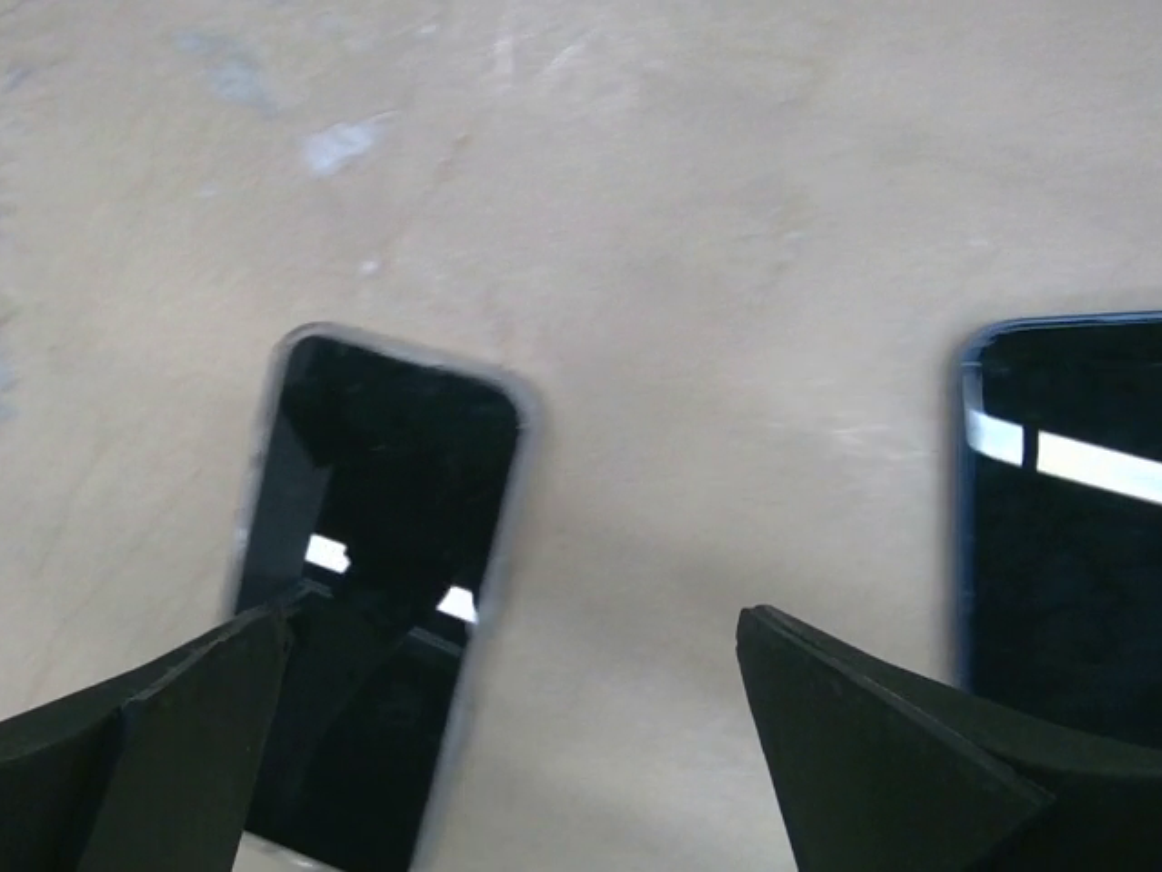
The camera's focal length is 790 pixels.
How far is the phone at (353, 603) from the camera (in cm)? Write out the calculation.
Actual size: about 7.5 cm
Edges: (235, 578), (486, 631)
Size in pixels = sqrt((486 - 235)^2 + (631 - 578)^2) = 257 px
Depth = focal length * actual size / size in pixels = 790 * 7.5 / 257 = 23.1 cm
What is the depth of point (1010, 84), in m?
0.18
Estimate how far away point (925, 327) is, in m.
0.19
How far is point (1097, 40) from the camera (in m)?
0.18
